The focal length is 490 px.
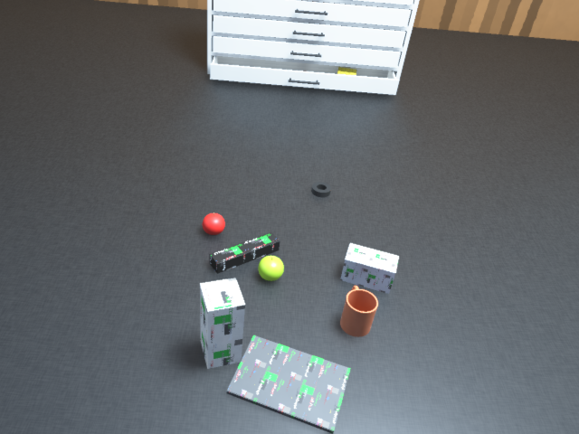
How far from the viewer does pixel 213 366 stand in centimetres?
106.2

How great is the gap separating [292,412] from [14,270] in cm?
78.6

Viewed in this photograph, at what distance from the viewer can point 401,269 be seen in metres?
1.385

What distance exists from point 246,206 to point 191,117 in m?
0.633

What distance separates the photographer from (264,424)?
3.209 ft

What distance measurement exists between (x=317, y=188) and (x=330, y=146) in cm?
32.7

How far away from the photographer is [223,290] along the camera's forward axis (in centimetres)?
99.5

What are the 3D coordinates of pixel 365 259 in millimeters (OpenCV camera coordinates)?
(196, 110, 1284)

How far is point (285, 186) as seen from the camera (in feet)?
5.417

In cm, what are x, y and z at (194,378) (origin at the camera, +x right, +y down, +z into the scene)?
(-20.3, 34.4, 104.0)

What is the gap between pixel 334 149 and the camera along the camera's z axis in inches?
74.12

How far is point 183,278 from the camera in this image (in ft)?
4.151

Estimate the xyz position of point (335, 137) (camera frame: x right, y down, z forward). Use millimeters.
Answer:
(179, -311, 1958)

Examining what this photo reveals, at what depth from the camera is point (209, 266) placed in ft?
4.308

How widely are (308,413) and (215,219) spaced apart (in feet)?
1.969

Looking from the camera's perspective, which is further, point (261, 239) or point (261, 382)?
point (261, 239)

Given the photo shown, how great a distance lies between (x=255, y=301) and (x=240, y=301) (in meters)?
0.259

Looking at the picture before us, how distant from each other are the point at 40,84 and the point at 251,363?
5.523 ft

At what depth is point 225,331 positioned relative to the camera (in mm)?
1003

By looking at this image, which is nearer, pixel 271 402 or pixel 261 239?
pixel 271 402
